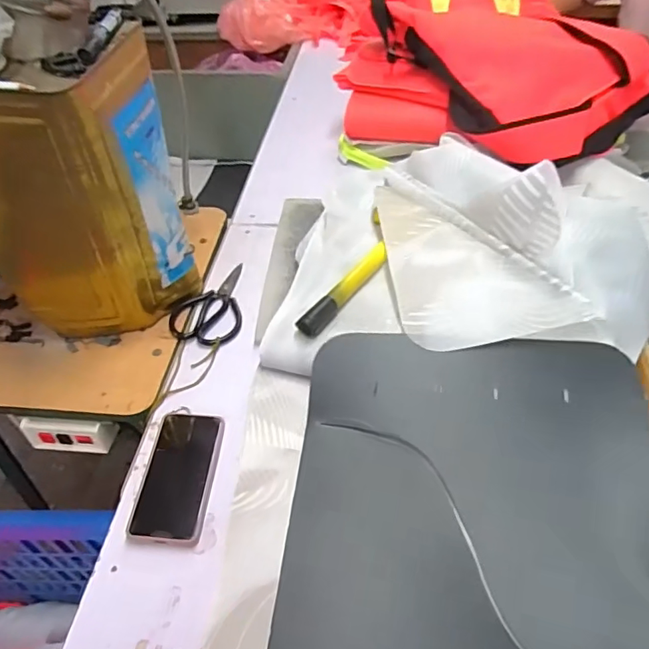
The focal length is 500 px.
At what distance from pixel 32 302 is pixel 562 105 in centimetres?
87.4

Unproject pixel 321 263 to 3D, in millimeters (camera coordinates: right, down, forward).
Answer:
(-6, -87, 783)

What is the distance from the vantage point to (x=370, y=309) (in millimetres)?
691

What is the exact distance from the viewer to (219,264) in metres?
0.83

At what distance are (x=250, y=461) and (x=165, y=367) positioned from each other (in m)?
0.20

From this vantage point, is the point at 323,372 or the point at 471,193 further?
the point at 471,193

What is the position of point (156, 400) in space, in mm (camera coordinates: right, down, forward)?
(-217, 101, 636)

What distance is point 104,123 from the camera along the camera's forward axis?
547 mm

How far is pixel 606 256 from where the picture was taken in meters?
0.69

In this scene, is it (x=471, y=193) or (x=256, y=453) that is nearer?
(x=256, y=453)

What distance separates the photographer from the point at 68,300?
0.70 meters

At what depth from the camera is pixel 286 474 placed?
1.830 feet

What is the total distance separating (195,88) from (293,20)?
385mm

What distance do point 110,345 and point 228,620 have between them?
41.9 centimetres

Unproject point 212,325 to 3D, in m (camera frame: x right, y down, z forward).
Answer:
(-0.164, 0.006, 0.732)

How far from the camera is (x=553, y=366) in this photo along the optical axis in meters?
0.59

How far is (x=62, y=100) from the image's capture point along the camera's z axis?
511 millimetres

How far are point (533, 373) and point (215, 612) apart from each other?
436mm

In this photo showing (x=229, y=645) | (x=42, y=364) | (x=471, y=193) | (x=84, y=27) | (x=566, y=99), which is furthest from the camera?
(x=566, y=99)

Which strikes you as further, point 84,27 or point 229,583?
point 84,27

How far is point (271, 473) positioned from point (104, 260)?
0.34 metres

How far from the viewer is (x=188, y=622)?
1.461ft

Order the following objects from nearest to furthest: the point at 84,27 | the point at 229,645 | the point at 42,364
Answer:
the point at 229,645, the point at 84,27, the point at 42,364
